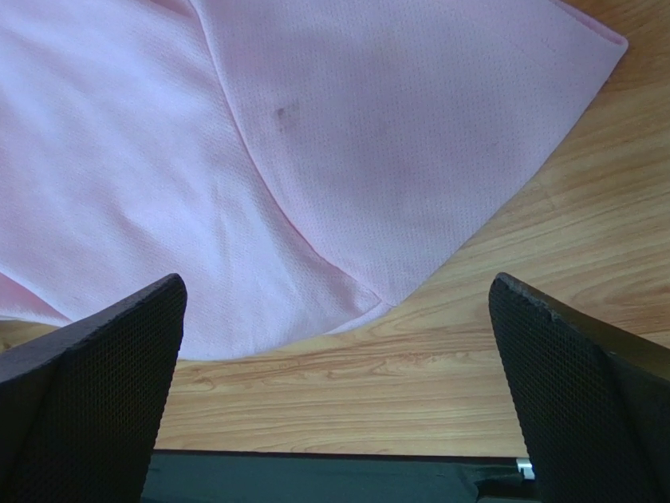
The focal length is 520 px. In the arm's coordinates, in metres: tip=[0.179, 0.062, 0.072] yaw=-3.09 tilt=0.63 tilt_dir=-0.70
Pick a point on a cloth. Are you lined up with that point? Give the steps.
Cloth: at (251, 108)
Spot straight below the gripper: (411, 200)
Error right in the image: about -0.064 m
Error up in the image: about 0.029 m
Image right, in the arm's axes = (cos(yaw), sin(yaw)) = (cos(-3.09), sin(-3.09)) = (-0.999, -0.052)
Image up, in the arm's axes = (-sin(yaw), cos(yaw)) = (0.052, -0.999)
Move = error right * image right + error up * image up = -0.064 * (-0.999, -0.052) + 0.029 * (0.052, -0.999) = (0.065, -0.026) m
Target = tip + move = (0.179, 0.062) + (0.065, -0.026) = (0.244, 0.036) m
Distance to move = sqrt(0.065^2 + (-0.026)^2) = 0.070 m
Lined up (within 0.02 m)? 0.070 >= 0.02, so no
